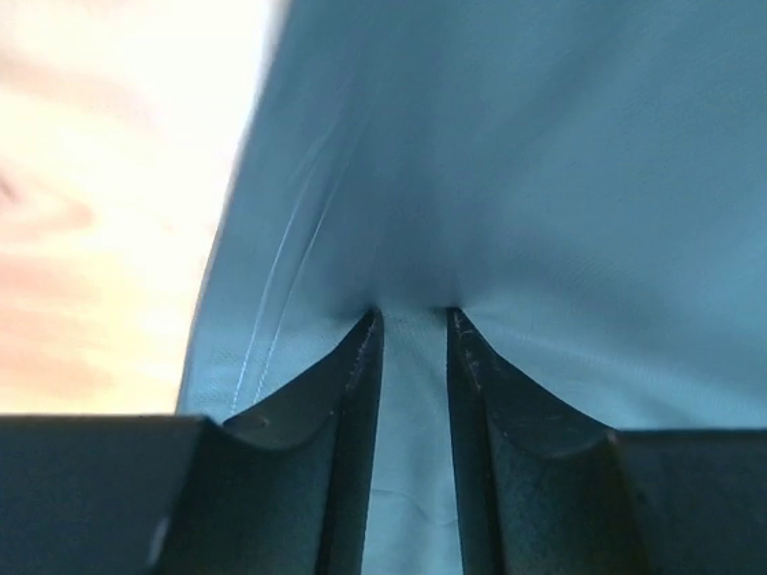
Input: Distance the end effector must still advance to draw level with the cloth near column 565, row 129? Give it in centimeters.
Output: approx. 1.6 centimetres
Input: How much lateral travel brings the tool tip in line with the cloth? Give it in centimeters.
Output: 3.4 centimetres right
